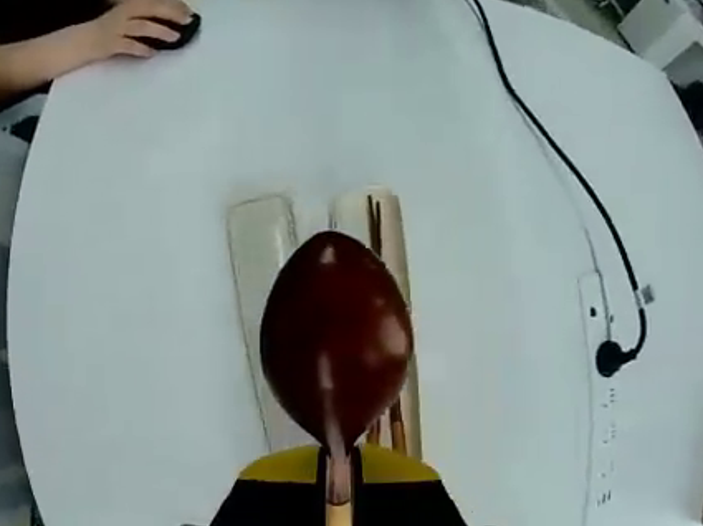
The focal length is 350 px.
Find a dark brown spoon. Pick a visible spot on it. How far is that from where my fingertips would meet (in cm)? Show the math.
Where the fingertips would meet: at (356, 434), depth ≈ 12.8 cm
Dark brown spoon: at (336, 325), depth ≈ 11.7 cm
Forward = object depth − fingertip depth = 11.7 − 12.8 = -1.1 cm
Right of the fingertips ≈ -0.8 cm
Down from the fingertips ≈ -4.4 cm
Distance = √(forward² + right² + down²) = √((-1.1)² + (-0.8)² + (-4.4)²) = 4.6 cm
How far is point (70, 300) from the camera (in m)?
0.247
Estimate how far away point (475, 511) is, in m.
0.242
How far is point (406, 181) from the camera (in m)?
0.285
